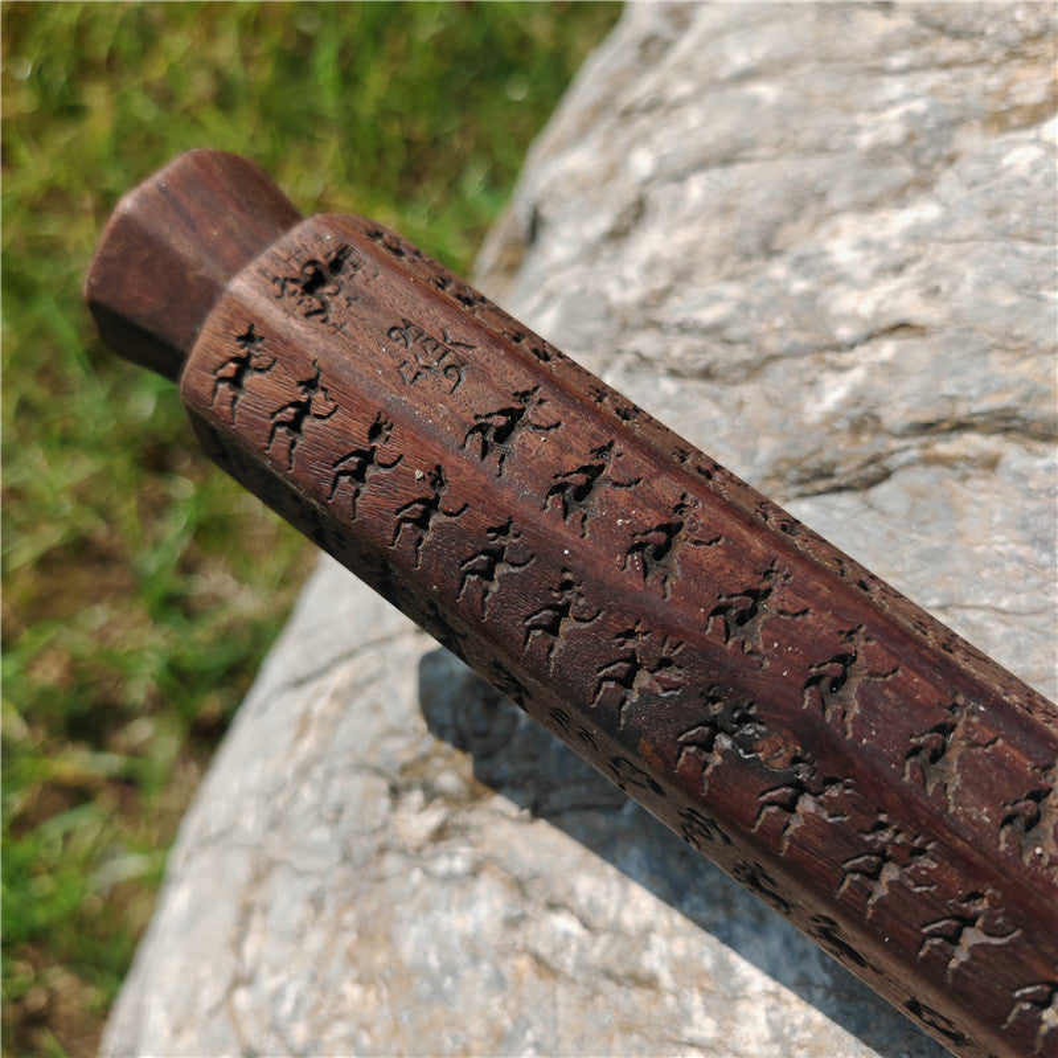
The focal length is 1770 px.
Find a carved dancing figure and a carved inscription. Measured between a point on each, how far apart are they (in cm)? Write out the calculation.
Carved dancing figure: at (302, 411), depth ≈ 22.8 cm
Carved inscription: at (322, 287), depth ≈ 23.0 cm
Gap in the image plane ≈ 1.6 cm
Depth gap = 23.0 - 22.8 = 0.2 cm
Total distance = sqrt(gap in the image plane^2 + depth gap^2) = sqrt(1.6^2 + 0.2^2) = 1.6 cm
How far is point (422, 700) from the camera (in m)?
0.289
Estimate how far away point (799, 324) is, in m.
0.288
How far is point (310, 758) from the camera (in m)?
0.296
